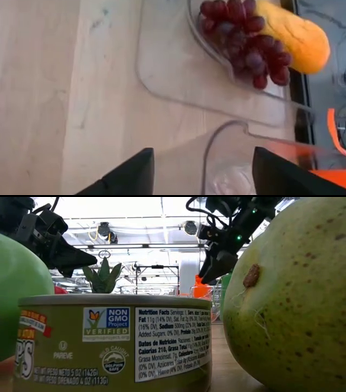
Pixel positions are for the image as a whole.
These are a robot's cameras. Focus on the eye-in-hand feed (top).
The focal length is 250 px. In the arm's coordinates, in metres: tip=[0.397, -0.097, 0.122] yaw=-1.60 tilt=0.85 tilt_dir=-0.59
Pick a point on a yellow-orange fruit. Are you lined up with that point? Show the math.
Yellow-orange fruit: pixel (296, 38)
Going straight down, the gripper lands at: (116, 177)
Error right in the picture ≈ 0.181 m
Error up in the picture ≈ 0.163 m
Picture right, in the arm's axes = (cos(yaw), sin(yaw)) = (cos(-1.60), sin(-1.60)) = (-0.029, -1.000)
Picture up, in the arm's axes = (-sin(yaw), cos(yaw)) = (1.000, -0.029)
Move = error right · picture right + error up · picture up = 0.181 · (-0.029, -1.000) + 0.163 · (1.000, -0.029) = (0.158, -0.186) m
Target = tip + move = (0.397, -0.097) + (0.158, -0.186) = (0.555, -0.283) m
Length of the move = √(0.158² + (-0.186)²) = 0.244 m
Lined up (within 0.02 m)? 0.244 ≥ 0.02, so no
